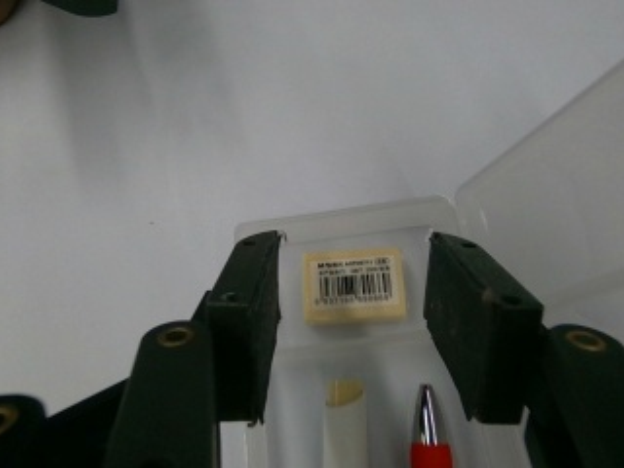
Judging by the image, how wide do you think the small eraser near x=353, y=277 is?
3.0 cm
